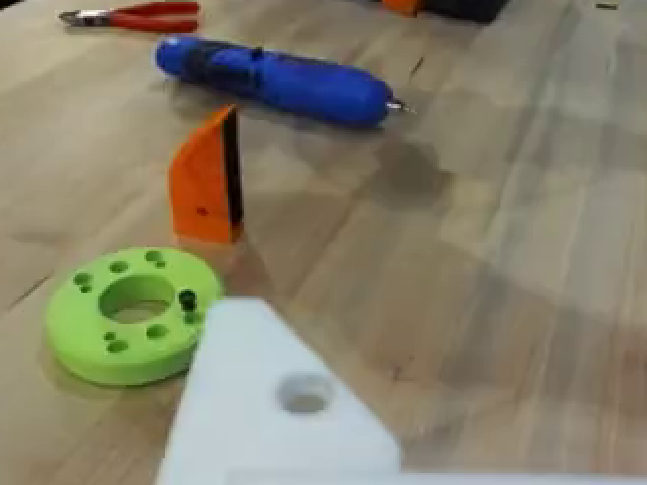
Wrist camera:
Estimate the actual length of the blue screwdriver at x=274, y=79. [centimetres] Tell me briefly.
The overall length of the blue screwdriver at x=274, y=79 works out to 21.5 cm.

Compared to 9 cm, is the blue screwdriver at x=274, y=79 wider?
no

